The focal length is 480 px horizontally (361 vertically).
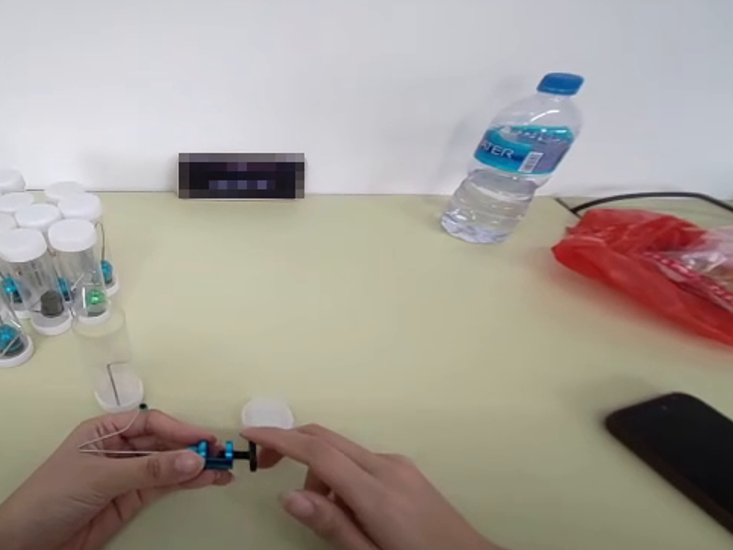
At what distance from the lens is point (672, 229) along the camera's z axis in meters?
0.61

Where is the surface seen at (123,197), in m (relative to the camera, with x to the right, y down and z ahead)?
(-0.293, -0.121, 0.533)

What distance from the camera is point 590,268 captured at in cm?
53.5

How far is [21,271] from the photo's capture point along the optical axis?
324mm

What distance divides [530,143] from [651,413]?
287 mm

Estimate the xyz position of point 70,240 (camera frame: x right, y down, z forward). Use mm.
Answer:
(-206, -27, 300)

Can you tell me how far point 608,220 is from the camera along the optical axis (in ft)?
1.99

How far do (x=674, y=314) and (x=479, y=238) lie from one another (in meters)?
0.17

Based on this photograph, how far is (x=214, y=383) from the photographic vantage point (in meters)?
0.38

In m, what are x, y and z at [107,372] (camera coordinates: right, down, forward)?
(-0.182, 0.098, 0.328)

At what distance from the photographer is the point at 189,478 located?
27.3cm

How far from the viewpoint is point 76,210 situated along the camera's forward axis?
1.044 feet

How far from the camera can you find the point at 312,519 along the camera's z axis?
0.868 feet

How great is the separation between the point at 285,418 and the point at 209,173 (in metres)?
0.37

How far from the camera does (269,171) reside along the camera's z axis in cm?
55.1
